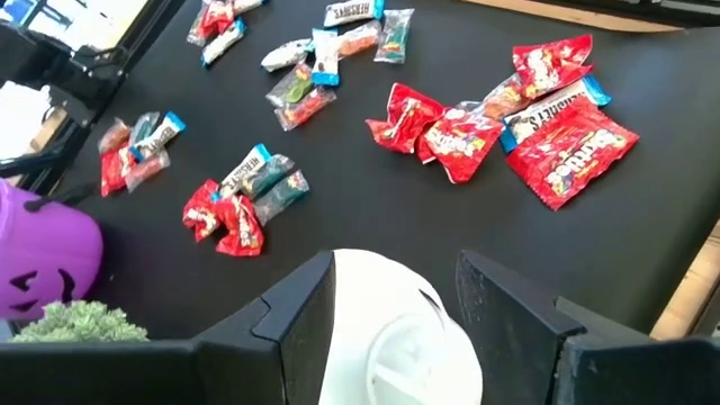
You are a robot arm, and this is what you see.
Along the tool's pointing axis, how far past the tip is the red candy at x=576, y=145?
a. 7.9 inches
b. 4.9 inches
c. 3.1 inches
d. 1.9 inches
a
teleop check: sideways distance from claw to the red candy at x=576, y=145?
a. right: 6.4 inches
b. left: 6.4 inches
a
